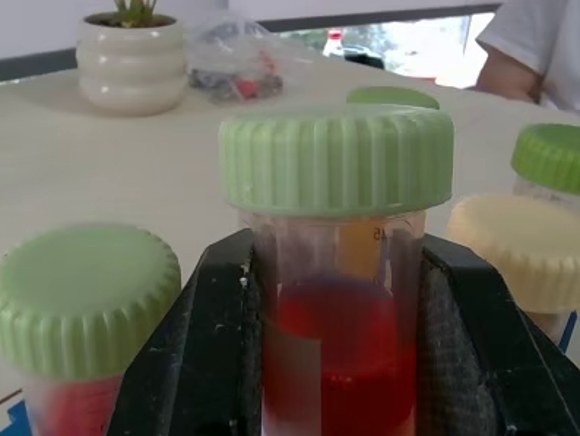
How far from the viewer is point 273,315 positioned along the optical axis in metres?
0.084

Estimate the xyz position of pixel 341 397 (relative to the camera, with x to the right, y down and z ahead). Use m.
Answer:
(0.007, 0.025, 0.082)

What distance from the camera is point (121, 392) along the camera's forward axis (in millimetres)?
63

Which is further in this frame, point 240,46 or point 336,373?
point 240,46

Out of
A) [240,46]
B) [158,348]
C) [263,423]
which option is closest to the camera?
[158,348]

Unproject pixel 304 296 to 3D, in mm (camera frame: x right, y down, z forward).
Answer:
(2, 11, 81)

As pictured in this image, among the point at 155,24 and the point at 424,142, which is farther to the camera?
the point at 155,24

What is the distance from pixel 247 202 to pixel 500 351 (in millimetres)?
37

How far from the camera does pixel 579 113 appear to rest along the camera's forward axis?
2.973 feet

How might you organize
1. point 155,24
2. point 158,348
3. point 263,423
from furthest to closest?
point 155,24
point 263,423
point 158,348

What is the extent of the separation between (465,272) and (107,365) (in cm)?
5.9

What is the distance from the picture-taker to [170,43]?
0.517 metres

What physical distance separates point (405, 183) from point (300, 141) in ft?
0.048

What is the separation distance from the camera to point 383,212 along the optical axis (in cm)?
7.4

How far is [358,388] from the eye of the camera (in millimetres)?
81

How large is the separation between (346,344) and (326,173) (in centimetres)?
2.4

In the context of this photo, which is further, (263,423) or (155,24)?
(155,24)

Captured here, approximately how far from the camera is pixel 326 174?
0.073 meters

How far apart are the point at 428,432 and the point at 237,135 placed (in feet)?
0.160

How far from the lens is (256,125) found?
0.076 metres

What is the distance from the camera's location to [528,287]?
12.5 centimetres

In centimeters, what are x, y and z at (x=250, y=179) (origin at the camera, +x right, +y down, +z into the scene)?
(-0.5, -0.5, 7.8)
